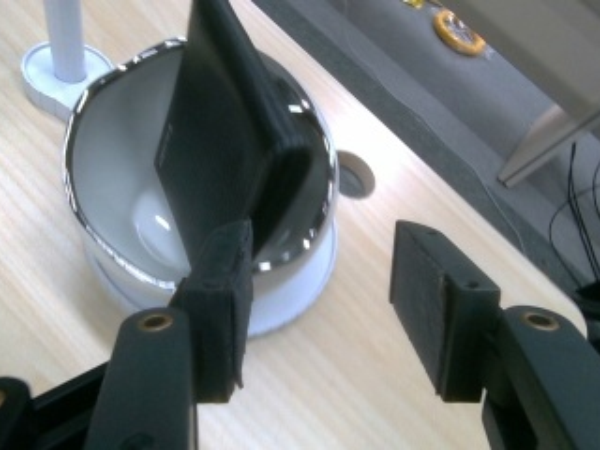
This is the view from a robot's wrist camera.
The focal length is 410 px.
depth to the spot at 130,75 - 200mm.
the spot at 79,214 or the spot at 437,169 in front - The spot at 79,214.
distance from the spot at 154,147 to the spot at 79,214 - 74mm.
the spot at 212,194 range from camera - 183mm.
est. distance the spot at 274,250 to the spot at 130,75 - 115mm.
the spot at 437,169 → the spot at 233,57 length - 1400mm.
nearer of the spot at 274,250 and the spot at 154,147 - The spot at 274,250.
